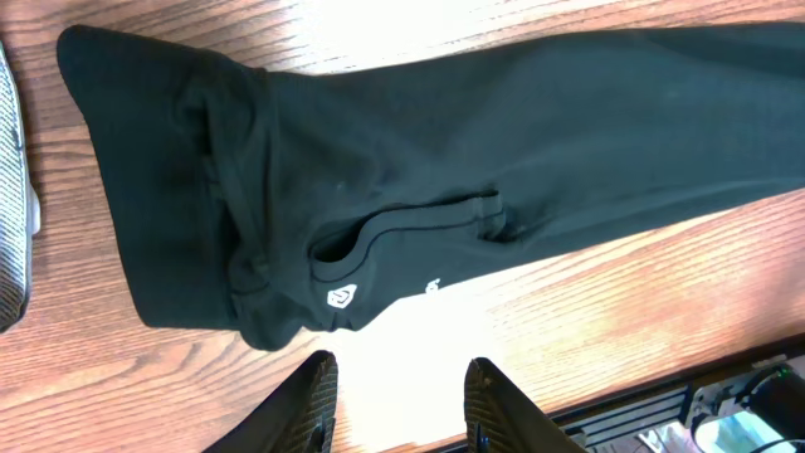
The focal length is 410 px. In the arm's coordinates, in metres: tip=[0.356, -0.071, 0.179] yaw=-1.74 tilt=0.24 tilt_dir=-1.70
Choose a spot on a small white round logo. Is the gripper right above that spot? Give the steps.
Small white round logo: at (340, 298)
Going straight down, the gripper lands at: (335, 165)
Offset right in the image ≈ -0.002 m
Offset up in the image ≈ -0.094 m
Image right, in the arm's axes = (cos(yaw), sin(yaw)) = (cos(-1.74), sin(-1.74)) = (-0.168, -0.986)
Image up, in the arm's axes = (-sin(yaw), cos(yaw)) = (0.986, -0.168)
Move = offset right × image right + offset up × image up = -0.002 × (-0.168, -0.986) + (-0.094) × (0.986, -0.168) = (-0.092, 0.018) m
Target = tip + move = (0.356, -0.071) + (-0.092, 0.018) = (0.264, -0.053) m
Distance to move = √((-0.092)² + 0.018²) = 0.094 m
Lined up (within 0.02 m)? 0.094 ≥ 0.02, so no
